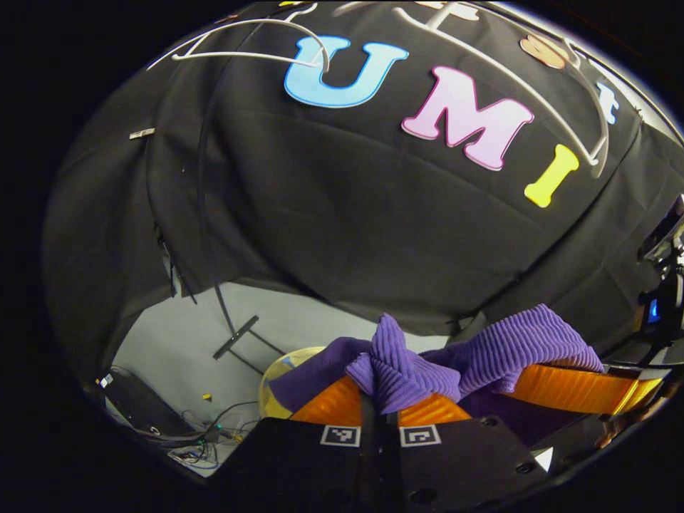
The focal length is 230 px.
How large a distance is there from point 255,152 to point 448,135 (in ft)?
2.00

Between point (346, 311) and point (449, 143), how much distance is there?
994 mm

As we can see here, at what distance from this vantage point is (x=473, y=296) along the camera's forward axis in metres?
0.94

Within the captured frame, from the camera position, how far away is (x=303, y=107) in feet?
1.73

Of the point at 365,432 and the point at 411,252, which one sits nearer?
the point at 365,432

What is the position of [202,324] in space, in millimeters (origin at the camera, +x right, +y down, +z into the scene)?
(-788, 407, 1040)

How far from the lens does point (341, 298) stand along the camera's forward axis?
113.6 centimetres

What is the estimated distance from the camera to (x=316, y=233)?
0.86m

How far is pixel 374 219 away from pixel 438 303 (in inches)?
23.19

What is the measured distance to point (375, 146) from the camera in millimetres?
587

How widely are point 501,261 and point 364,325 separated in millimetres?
756

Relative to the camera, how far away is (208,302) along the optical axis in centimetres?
113.8

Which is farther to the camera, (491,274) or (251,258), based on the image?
(251,258)

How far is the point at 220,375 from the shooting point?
2.863 feet

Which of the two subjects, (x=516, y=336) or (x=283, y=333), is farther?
(x=283, y=333)

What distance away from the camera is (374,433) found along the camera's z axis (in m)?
0.07

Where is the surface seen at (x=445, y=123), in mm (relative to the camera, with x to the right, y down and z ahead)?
(271, -434, 492)
